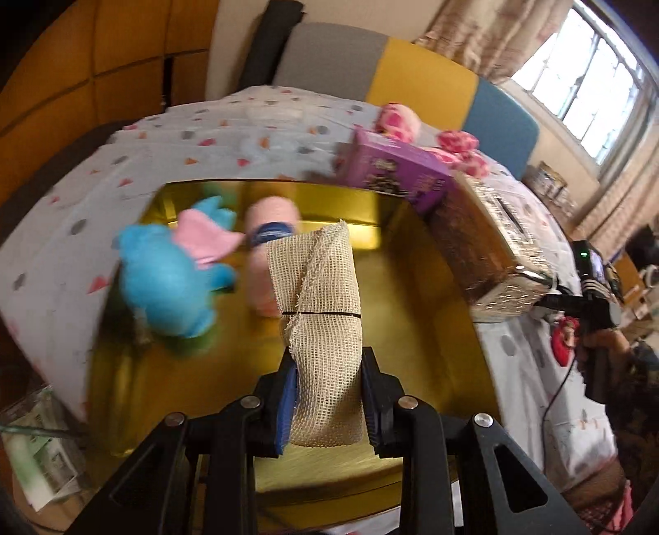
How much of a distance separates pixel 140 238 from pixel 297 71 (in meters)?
0.98

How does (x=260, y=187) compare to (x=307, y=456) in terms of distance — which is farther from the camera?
(x=260, y=187)

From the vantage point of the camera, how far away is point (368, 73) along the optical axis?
0.68 meters

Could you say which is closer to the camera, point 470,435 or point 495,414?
point 470,435

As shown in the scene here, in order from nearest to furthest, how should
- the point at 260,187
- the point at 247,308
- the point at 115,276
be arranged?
1. the point at 115,276
2. the point at 247,308
3. the point at 260,187

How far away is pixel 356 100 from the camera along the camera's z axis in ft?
2.46

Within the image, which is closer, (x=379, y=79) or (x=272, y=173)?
(x=272, y=173)

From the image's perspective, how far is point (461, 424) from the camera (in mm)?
68

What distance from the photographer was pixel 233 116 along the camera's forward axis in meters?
0.43

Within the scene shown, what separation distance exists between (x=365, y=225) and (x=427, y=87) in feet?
2.72

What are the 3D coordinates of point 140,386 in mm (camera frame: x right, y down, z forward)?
(-142, 76, 143)

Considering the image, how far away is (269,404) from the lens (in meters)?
0.08

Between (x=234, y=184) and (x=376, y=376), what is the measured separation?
0.22 meters

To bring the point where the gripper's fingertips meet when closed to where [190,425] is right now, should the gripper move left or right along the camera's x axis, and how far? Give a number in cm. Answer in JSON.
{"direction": "left", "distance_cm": 4.6}

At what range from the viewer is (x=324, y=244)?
121 mm

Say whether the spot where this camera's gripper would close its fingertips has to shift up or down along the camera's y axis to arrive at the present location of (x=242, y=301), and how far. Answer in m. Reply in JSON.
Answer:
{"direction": "up", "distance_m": 0.023}

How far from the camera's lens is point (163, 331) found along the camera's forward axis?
143 mm

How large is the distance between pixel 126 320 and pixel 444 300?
0.28 m

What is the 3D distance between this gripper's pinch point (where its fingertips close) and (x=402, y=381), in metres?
0.10

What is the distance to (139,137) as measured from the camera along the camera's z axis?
34.0cm

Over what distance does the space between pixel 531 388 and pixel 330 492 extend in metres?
0.28

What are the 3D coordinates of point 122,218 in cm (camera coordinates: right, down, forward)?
(-25.5, -8.5, 22.9)

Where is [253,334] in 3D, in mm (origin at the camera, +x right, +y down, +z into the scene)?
(-59, 37, 193)

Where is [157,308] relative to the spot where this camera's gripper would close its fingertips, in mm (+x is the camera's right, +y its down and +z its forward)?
(-106, -22, 2)

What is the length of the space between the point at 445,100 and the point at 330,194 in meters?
0.86

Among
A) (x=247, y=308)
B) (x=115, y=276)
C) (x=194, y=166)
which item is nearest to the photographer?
(x=115, y=276)

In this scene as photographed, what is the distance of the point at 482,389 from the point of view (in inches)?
6.34
